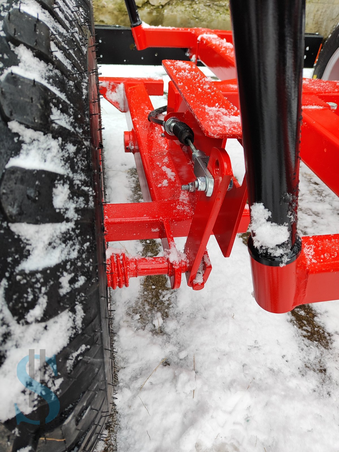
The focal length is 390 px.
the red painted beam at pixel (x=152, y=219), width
8.0 centimetres

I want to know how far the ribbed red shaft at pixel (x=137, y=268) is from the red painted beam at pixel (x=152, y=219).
12.9 centimetres

